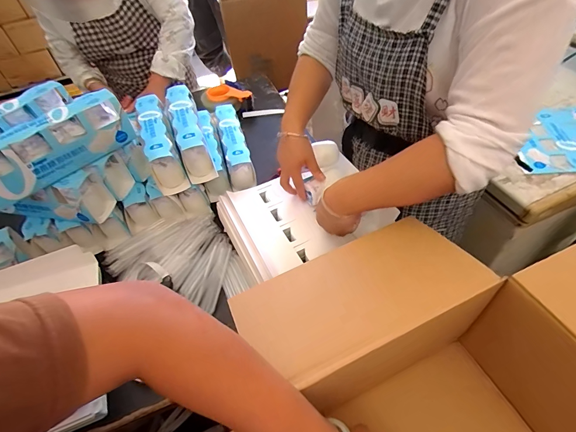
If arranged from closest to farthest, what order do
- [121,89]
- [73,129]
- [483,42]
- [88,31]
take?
[483,42] → [73,129] → [88,31] → [121,89]

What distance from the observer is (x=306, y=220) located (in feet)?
2.31

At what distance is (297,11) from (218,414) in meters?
1.38

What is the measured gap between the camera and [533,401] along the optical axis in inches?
18.60

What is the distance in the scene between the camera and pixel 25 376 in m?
0.20

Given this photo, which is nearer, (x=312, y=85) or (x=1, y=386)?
(x=1, y=386)

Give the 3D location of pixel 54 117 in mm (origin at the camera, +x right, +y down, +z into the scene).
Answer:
(-416, -175, 595)

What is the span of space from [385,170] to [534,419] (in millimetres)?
404

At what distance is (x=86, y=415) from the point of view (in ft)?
1.64

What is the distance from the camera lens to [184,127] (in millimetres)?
714

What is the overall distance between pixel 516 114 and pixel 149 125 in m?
0.66

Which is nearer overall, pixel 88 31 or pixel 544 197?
pixel 544 197

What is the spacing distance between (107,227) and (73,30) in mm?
694

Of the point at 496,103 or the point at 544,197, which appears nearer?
the point at 496,103

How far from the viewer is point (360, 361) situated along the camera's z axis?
51.2 cm

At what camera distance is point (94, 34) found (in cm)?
102.3

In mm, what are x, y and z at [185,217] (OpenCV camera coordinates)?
(-237, 3, 775)

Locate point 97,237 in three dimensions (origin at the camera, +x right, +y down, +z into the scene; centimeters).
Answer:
(-42.4, 4.7, 74.6)

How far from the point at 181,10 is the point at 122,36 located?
0.22 m

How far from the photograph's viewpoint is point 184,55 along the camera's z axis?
39.84 inches

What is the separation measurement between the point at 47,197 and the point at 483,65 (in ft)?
2.50

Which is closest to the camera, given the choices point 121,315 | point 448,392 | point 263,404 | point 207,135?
point 121,315

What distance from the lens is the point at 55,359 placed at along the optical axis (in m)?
0.21
